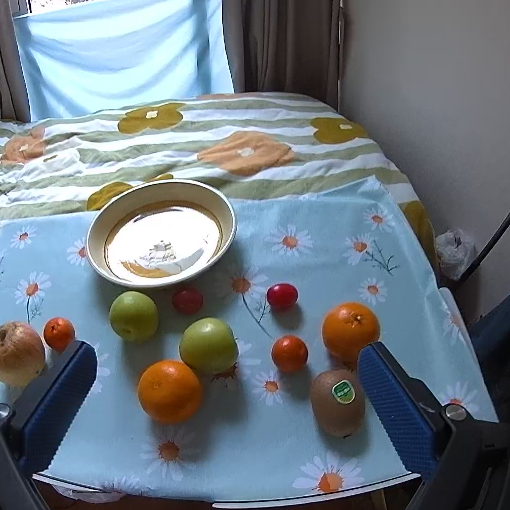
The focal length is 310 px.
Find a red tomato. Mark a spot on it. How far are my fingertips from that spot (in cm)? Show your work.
Where the fingertips would meet: pixel (227, 343), depth ≈ 12.9 cm
Red tomato: pixel (187, 300), depth ≈ 32.9 cm
Ahead = object depth − fingertip depth = 32.9 − 12.9 = 20.0 cm
Right of the fingertips ≈ -4.1 cm
Down from the fingertips ≈ 1.0 cm
Straight-line distance = √(ahead² + right² + down²) = √(20.0² + (-4.1)² + 1.0²) = 20.4 cm
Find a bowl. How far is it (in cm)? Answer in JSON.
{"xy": [95, 236], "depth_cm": 39.9}
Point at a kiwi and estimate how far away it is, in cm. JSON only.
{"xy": [338, 401], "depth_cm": 23.2}
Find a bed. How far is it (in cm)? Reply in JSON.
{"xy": [133, 150], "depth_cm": 96.8}
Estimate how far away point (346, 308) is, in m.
0.285
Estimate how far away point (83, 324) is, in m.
0.335
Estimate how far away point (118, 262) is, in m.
0.389
